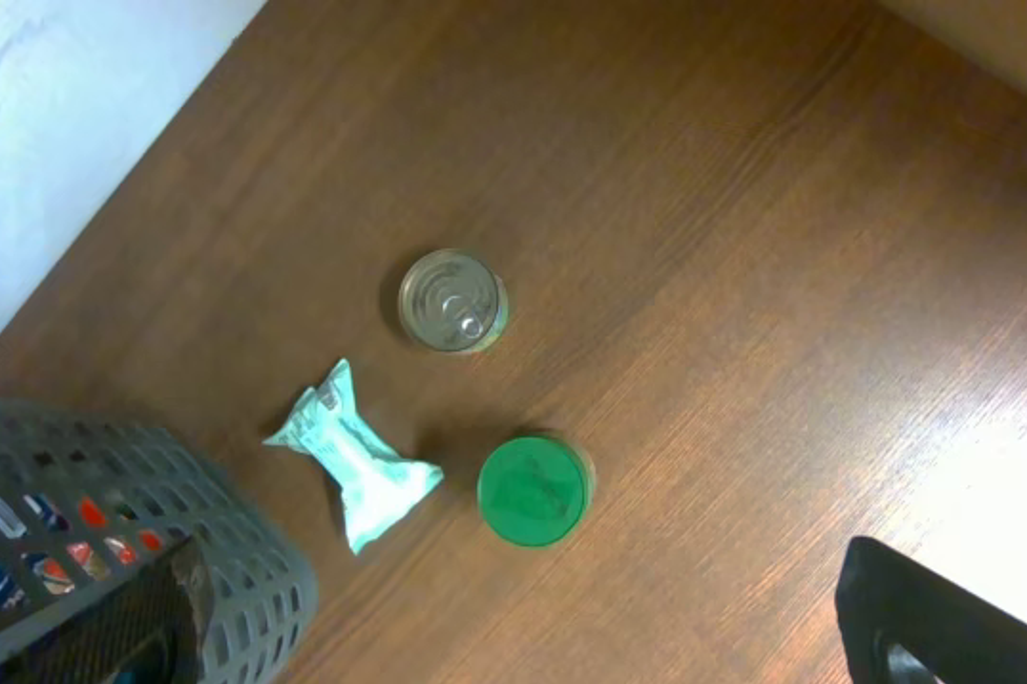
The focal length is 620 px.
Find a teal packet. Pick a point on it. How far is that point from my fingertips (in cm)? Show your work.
Where the fingertips would meet: pixel (525, 570), depth ~ 9.5 cm
Teal packet: pixel (386, 480), depth ~ 43.4 cm
Ahead = object depth - fingertip depth = 43.4 - 9.5 = 33.9 cm
Right of the fingertips ~ -9.8 cm
Down from the fingertips ~ 6.2 cm
Distance = sqrt(ahead**2 + right**2 + down**2) = sqrt(33.9**2 + (-9.8)**2 + 6.2**2) = 35.8 cm
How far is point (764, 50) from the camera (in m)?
0.454
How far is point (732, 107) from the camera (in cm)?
45.5
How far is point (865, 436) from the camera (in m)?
0.418
